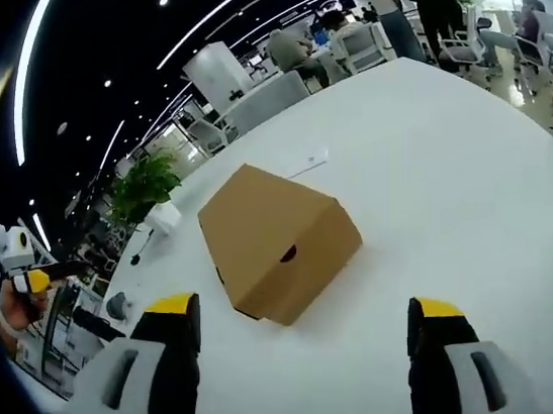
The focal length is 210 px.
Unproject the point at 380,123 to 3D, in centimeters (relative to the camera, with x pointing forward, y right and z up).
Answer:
(41.6, 23.4, 19.0)

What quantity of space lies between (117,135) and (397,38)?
6.450 meters

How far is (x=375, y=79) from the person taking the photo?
617 millimetres

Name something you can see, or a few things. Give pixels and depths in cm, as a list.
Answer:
- shoe box (275, 235): 23.6 cm
- white card (308, 160): 49.5 cm

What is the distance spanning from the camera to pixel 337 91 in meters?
0.740

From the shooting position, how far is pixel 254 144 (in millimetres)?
861

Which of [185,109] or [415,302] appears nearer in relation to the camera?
[415,302]

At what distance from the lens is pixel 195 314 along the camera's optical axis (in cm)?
9.0

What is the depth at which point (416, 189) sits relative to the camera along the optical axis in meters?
0.258

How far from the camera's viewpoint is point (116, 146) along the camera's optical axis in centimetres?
475.3

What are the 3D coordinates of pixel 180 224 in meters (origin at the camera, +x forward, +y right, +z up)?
(0.794, -0.387, -0.071)

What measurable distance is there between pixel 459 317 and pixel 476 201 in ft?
0.697

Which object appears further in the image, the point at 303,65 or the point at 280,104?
the point at 303,65

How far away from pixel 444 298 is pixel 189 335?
8.78 inches

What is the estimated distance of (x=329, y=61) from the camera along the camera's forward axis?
2.261 meters

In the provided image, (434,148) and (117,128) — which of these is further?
(117,128)

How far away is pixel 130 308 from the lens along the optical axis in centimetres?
62.8

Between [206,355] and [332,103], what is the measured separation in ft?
2.612
